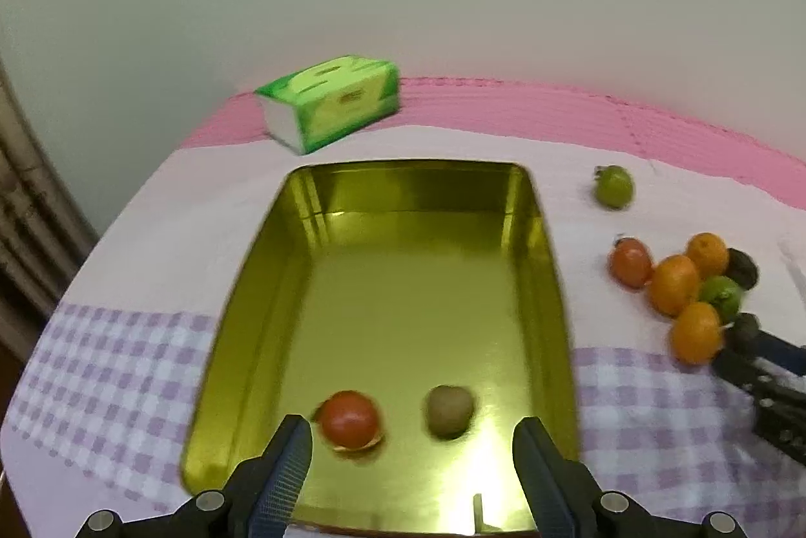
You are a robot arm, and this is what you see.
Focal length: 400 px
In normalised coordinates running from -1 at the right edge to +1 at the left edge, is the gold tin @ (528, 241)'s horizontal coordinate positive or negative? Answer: negative
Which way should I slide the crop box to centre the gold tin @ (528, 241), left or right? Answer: right
